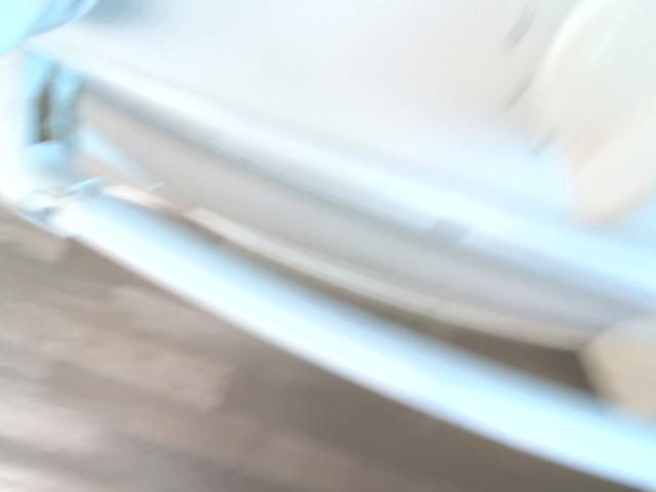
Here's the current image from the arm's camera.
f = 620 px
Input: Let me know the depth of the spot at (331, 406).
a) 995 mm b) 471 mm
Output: a
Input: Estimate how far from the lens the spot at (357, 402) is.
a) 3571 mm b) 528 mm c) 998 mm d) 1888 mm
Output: c
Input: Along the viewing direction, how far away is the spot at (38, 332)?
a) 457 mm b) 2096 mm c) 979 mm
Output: c
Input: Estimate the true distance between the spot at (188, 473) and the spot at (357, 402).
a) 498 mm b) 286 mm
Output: b
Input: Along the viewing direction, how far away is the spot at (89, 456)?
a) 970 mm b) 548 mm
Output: a
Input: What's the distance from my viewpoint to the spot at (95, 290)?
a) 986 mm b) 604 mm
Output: a
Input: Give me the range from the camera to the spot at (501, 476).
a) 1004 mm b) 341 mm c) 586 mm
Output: a
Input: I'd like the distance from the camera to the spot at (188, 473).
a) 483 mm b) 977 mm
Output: b
